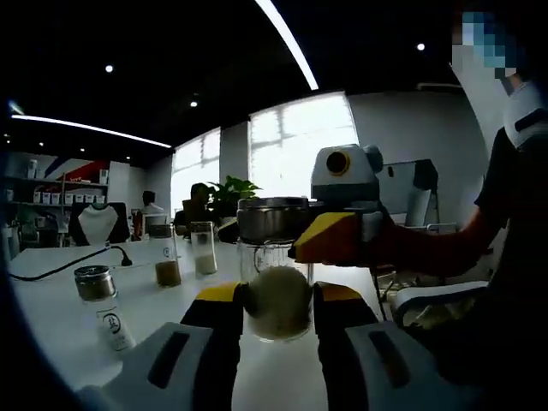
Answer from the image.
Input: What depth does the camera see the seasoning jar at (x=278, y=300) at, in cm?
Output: 8.9 cm
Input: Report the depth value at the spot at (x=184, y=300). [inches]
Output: 9.0 in
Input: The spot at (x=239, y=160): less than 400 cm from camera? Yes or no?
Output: yes
